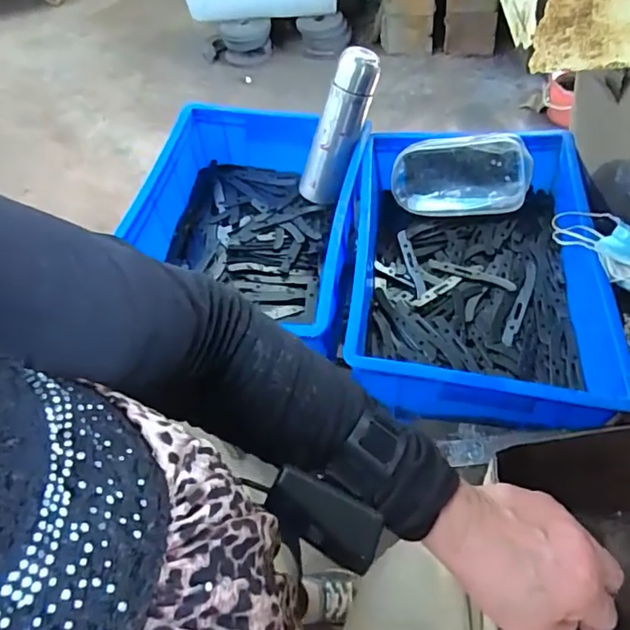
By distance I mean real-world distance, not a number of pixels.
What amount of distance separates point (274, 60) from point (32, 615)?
2.262 meters

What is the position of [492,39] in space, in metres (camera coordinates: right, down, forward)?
(0.707, -1.098, 1.918)

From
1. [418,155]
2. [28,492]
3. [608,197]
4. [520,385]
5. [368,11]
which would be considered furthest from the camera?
[368,11]

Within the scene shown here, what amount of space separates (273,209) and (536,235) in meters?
0.404

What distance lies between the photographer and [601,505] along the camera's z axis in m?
0.556

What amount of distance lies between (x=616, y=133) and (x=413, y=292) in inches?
12.71

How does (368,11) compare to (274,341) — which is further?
(368,11)

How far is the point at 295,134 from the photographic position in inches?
32.47

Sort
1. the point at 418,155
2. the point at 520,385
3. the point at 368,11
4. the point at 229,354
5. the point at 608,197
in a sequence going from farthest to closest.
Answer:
the point at 368,11 → the point at 418,155 → the point at 608,197 → the point at 520,385 → the point at 229,354

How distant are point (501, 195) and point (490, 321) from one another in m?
0.189

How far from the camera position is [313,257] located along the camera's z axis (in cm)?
78.8

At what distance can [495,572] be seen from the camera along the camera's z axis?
1.127 feet

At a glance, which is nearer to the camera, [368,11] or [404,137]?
[404,137]

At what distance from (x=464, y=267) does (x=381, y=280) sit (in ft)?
0.389

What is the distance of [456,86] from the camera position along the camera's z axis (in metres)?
1.860

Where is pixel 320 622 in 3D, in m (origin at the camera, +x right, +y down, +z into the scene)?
(0.018, 0.573, 1.100)

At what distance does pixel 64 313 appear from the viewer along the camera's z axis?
23.9 cm

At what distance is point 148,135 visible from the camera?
202.1cm

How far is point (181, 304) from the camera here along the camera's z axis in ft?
1.015

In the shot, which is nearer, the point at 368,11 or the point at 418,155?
the point at 418,155

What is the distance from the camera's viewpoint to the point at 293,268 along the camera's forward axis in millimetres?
780

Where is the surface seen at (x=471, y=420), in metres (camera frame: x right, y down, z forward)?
(0.191, 0.121, 0.642)

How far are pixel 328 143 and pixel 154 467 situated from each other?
0.619 m
